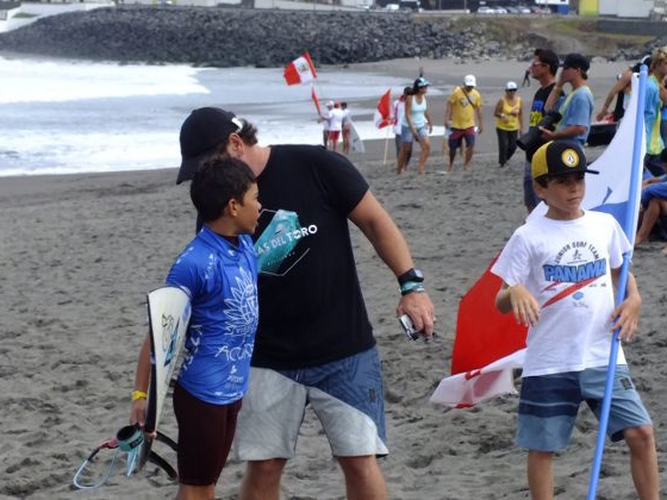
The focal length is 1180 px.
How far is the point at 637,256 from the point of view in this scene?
31.2 ft

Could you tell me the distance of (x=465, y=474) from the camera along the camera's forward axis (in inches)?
206

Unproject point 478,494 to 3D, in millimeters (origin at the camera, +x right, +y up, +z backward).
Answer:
(601, -1017, -4941)

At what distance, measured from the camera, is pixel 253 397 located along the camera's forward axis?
3.93m

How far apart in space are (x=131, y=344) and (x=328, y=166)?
4.46 metres

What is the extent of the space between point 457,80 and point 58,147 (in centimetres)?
2963

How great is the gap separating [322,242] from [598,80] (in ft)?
142

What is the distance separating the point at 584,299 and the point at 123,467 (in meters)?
2.67

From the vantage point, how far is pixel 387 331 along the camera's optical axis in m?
7.91

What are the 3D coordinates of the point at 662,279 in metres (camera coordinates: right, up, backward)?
(2.36, -0.21, -8.54)

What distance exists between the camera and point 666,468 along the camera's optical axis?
16.0 ft

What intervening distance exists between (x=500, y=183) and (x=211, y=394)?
11412 millimetres

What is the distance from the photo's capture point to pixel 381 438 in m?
3.93

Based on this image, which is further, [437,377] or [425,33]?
[425,33]

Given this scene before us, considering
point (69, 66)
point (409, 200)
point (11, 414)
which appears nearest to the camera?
point (11, 414)

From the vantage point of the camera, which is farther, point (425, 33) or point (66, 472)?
point (425, 33)

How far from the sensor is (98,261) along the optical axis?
37.0 ft

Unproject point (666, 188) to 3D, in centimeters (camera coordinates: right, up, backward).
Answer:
(272, 50, -975)

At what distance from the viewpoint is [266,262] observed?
3.89 m

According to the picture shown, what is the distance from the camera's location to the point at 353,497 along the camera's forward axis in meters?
3.88

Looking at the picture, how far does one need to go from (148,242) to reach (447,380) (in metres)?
7.91

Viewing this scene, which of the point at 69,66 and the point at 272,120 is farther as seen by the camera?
the point at 69,66

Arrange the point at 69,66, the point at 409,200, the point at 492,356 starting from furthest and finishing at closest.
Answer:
the point at 69,66 → the point at 409,200 → the point at 492,356
